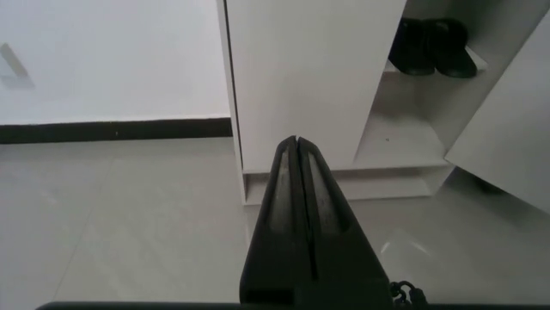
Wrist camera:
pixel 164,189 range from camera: 735 millimeters
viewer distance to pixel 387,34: 402 millimeters
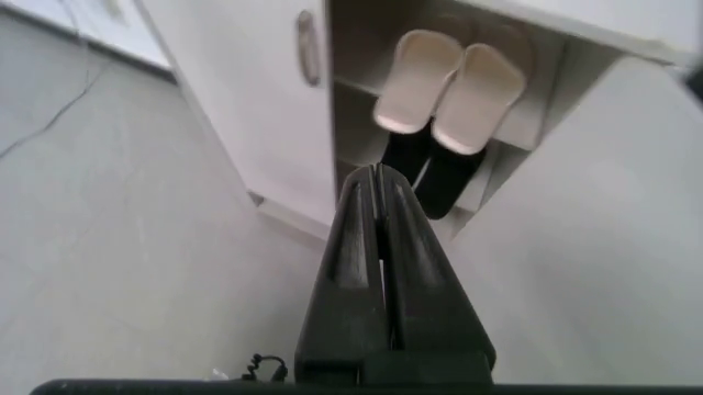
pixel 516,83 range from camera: 479 millimeters
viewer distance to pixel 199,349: 897 millimeters
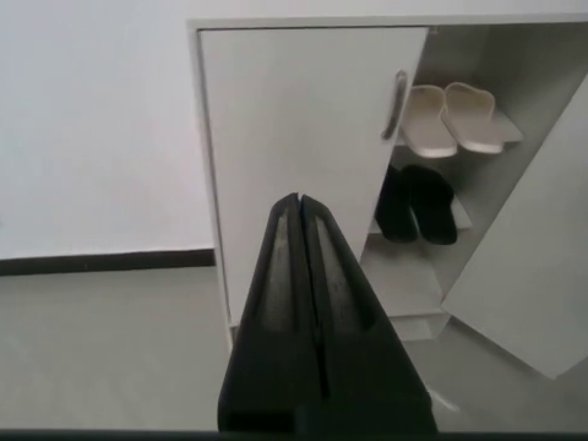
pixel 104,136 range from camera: 767 millimeters
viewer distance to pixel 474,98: 649 millimeters
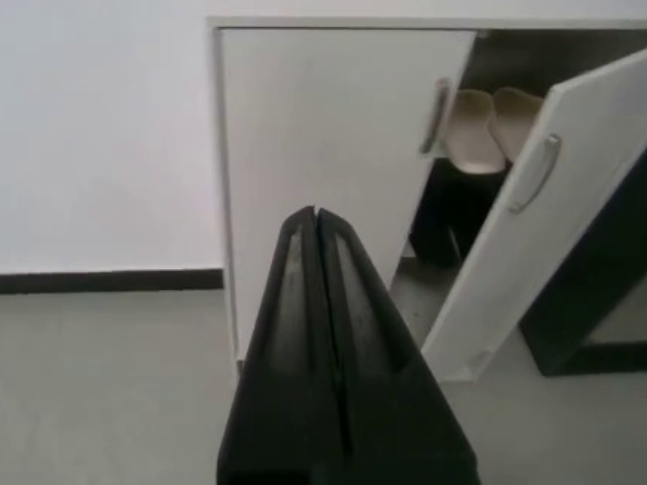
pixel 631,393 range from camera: 1094 millimeters
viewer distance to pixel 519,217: 545 millimeters
